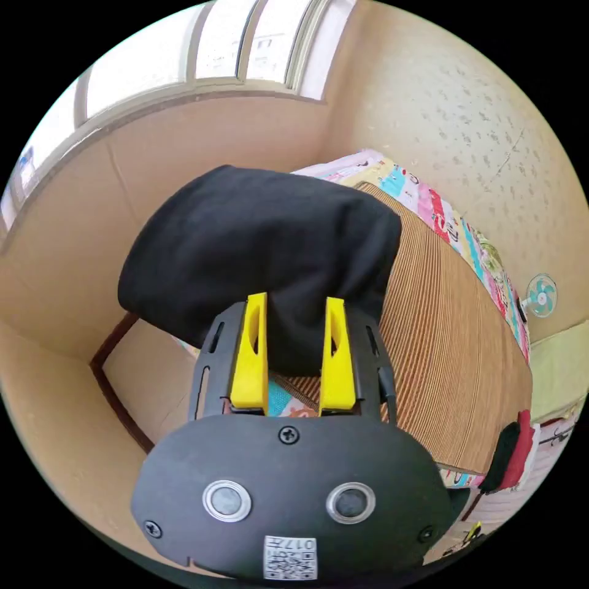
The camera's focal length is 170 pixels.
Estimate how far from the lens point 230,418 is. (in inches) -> 1.9 inches
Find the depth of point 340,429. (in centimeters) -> 4.7 centimeters
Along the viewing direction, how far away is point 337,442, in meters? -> 0.043 meters
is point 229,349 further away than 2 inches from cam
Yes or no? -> yes
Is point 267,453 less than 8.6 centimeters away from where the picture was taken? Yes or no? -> yes
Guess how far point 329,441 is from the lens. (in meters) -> 0.044 meters
